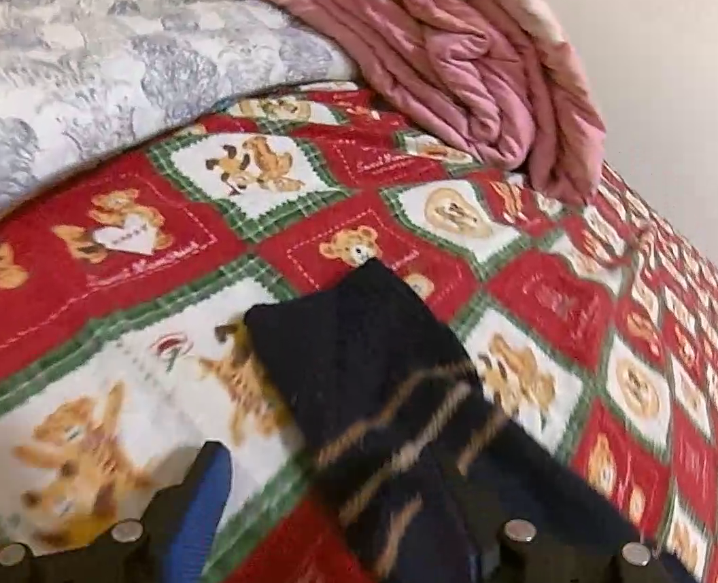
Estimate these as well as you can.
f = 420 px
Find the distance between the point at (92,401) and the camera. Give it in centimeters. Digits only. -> 10.9
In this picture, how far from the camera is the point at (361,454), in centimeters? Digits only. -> 13.1
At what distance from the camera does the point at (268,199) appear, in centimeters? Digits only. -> 21.1
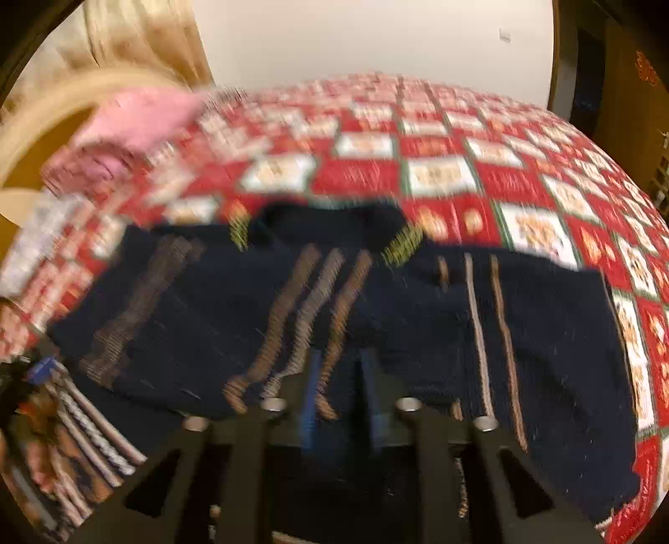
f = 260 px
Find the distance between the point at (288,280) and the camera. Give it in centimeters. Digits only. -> 16.0
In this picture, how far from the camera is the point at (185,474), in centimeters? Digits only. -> 4.6
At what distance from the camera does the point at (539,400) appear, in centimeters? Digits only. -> 9.8
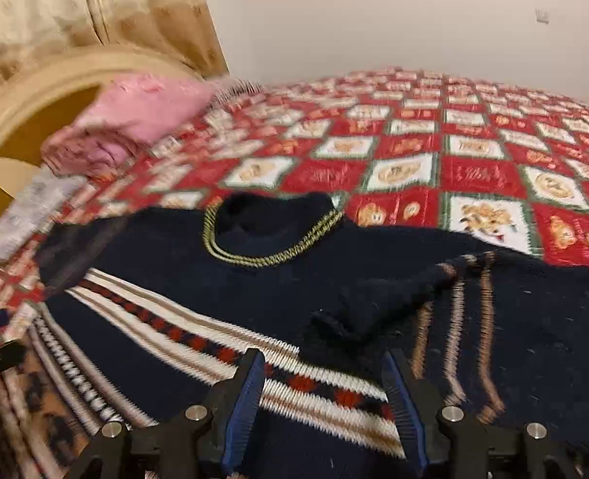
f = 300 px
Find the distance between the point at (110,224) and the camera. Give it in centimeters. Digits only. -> 41.0
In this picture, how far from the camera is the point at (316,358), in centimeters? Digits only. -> 15.6
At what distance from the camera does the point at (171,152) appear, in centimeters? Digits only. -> 65.2
